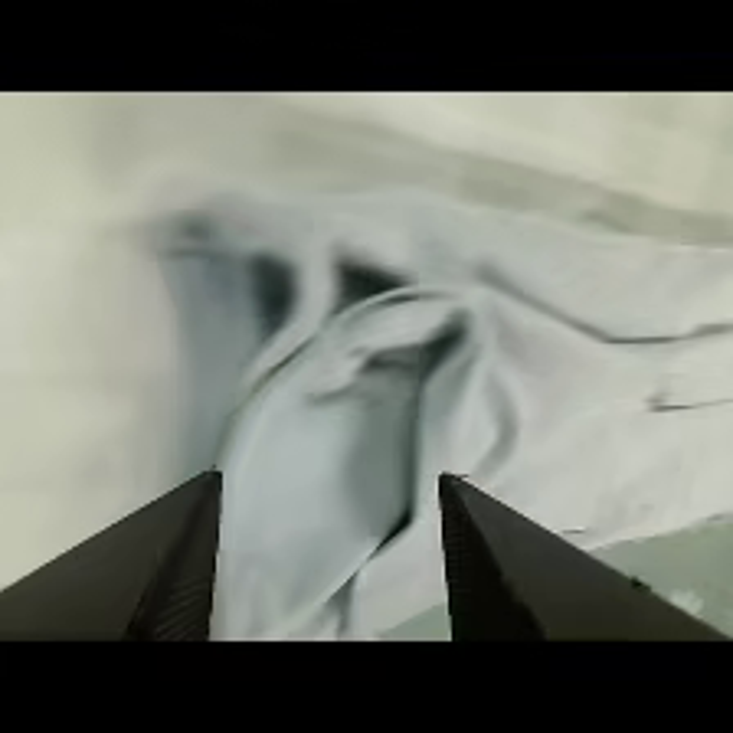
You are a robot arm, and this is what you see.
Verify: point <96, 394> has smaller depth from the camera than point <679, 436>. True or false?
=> true
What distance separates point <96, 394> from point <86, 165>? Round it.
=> 7 centimeters
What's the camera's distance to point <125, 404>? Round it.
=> 24 centimeters
